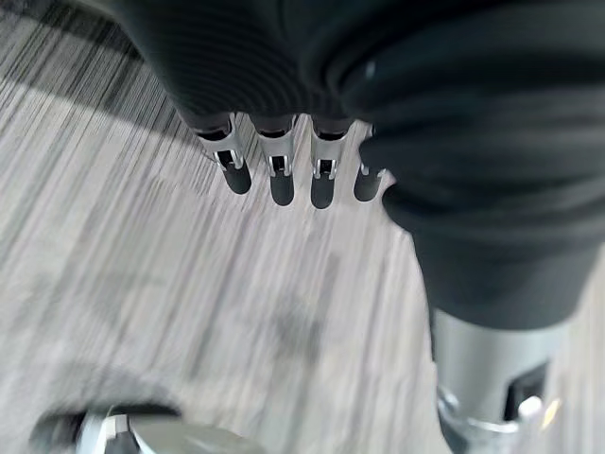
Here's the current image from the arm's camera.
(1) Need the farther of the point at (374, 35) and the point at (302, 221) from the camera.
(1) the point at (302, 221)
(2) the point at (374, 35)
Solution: (1)
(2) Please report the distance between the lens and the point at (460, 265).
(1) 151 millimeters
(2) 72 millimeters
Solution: (2)
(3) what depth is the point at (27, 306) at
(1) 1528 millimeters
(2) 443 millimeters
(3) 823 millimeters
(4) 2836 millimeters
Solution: (2)
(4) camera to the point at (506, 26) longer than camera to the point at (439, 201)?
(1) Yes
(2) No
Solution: (2)
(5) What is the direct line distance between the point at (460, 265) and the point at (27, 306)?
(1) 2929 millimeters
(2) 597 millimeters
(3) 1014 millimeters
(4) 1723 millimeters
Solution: (2)
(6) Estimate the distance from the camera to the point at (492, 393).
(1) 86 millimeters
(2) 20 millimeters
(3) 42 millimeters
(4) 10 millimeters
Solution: (1)
